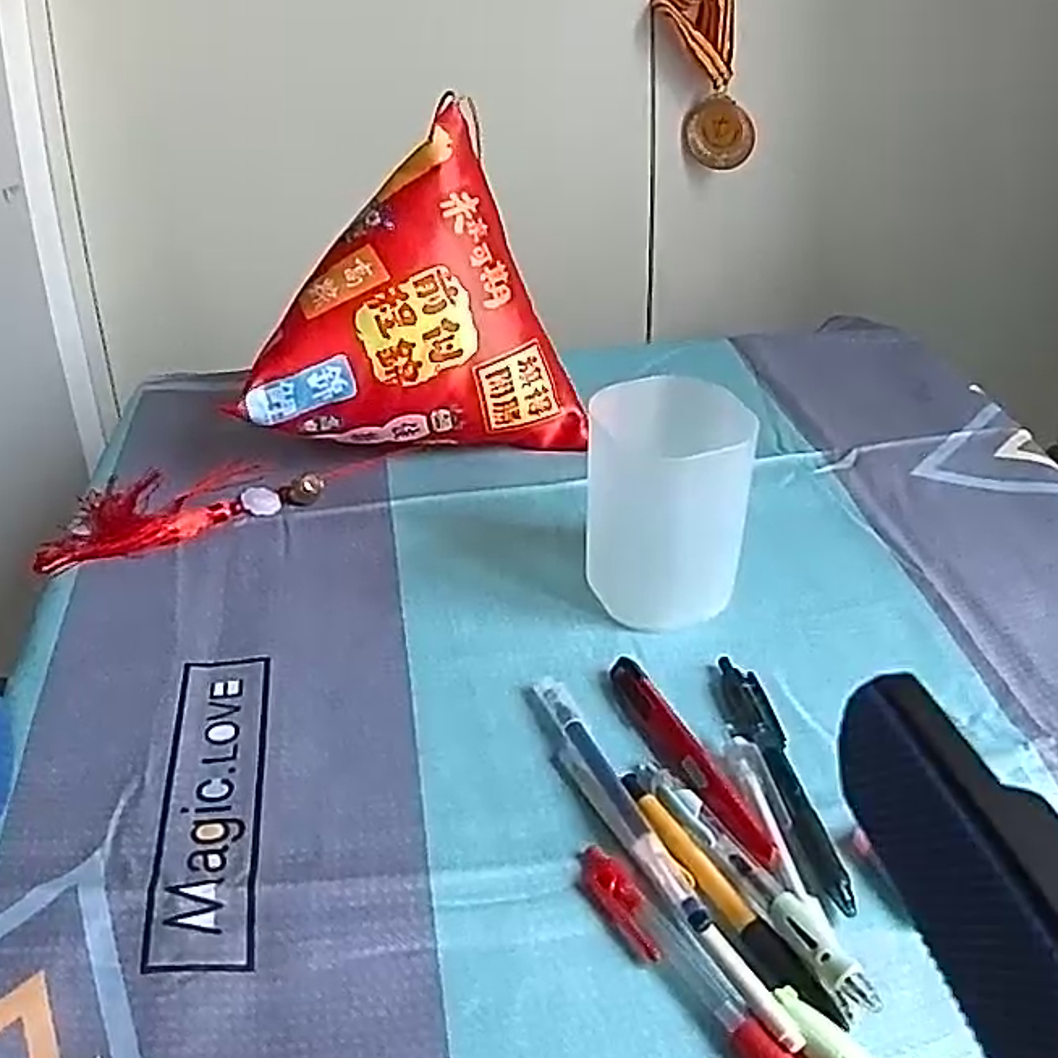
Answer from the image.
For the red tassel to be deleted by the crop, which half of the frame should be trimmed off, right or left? Left
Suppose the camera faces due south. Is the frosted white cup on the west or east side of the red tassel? West
